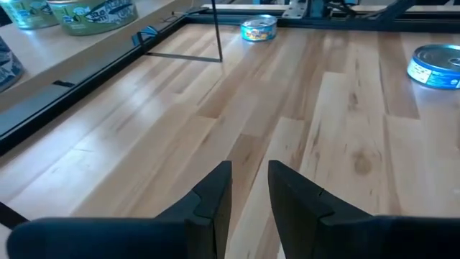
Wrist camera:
The vertical component of the round green-labelled tuna tin @ (88,17)'s offset from the gripper axis, in the wrist image, is 0.084 meters up.
Depth-wise, along the approach, the round green-labelled tuna tin @ (88,17) lies in front of the fingers by 0.159 meters.
The sideways correction needed to align the end effector with the round green-labelled tuna tin @ (88,17) is 0.154 meters left.
